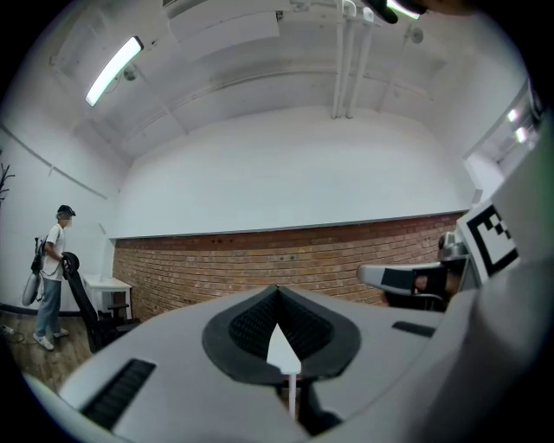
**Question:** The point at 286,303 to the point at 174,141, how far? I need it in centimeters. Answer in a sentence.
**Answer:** The vector from the point at 286,303 to the point at 174,141 has a length of 272.5 centimeters.

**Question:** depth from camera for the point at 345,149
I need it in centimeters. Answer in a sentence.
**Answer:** The camera is separated from the point at 345,149 by 114.8 centimeters.

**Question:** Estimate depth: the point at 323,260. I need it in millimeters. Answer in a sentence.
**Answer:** Seen from the camera, the point at 323,260 lies at a depth of 1002 millimeters.

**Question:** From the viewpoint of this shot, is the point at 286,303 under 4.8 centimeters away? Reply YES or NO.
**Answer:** NO

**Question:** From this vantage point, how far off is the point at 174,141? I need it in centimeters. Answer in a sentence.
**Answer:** The point at 174,141 appears at a camera distance of 166.0 centimeters.

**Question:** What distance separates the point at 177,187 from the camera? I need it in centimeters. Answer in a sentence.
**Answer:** The point at 177,187 is at a depth of 128.6 centimeters.

